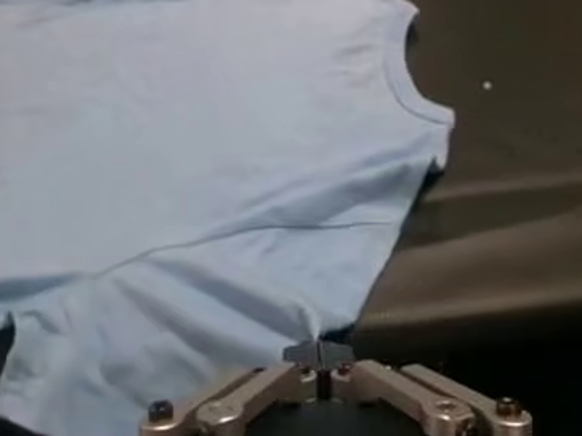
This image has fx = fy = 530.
depth to the spot at pixel <581, 137> - 34.5 cm
the spot at pixel <92, 348> observed depth - 26.7 cm
camera range to the spot at pixel <287, 40> - 45.4 cm
Euclidean the spot at pixel <266, 113>–the spot at pixel <416, 36> - 15.4 cm
the spot at pixel <560, 212> depth - 30.6 cm
camera range to the spot at pixel <441, 292> - 27.7 cm
